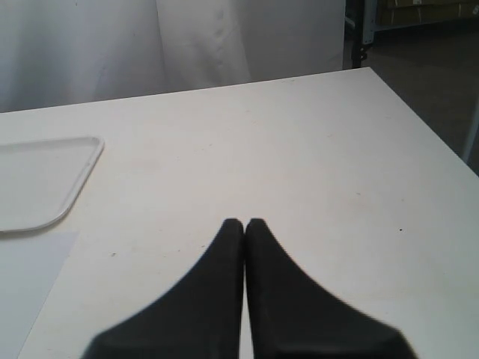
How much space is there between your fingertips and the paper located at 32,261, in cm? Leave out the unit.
32.4
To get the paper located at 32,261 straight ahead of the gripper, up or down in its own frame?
down
